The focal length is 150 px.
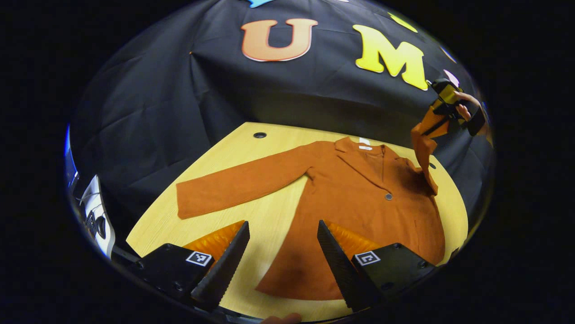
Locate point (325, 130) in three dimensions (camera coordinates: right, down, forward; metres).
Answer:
(0.170, -0.160, 0.623)

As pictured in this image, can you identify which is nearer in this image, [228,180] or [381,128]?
[228,180]

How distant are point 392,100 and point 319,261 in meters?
0.62

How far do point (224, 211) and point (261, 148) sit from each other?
0.28 meters

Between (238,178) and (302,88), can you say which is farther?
(302,88)

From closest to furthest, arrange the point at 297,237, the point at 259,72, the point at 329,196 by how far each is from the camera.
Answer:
the point at 297,237 < the point at 329,196 < the point at 259,72

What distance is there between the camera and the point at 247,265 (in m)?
0.17

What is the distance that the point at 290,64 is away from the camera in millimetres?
424

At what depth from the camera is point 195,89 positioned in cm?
50.8

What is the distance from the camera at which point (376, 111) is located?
0.47 metres

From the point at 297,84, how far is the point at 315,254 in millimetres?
583

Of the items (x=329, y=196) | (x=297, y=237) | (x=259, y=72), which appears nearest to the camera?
(x=297, y=237)

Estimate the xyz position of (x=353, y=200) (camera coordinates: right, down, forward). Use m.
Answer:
(0.151, 0.100, 0.294)

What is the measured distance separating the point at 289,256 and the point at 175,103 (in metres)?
0.76

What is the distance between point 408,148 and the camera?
545 millimetres

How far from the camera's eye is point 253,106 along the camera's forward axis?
0.60 metres

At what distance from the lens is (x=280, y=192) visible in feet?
1.04

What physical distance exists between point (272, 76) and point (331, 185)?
492 mm

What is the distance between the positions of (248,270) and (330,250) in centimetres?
15.9

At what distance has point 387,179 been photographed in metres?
0.35

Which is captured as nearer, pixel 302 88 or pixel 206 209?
pixel 206 209

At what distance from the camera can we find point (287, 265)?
0.561ft

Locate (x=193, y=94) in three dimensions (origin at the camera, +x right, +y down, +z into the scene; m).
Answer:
(-0.451, -0.376, 0.515)
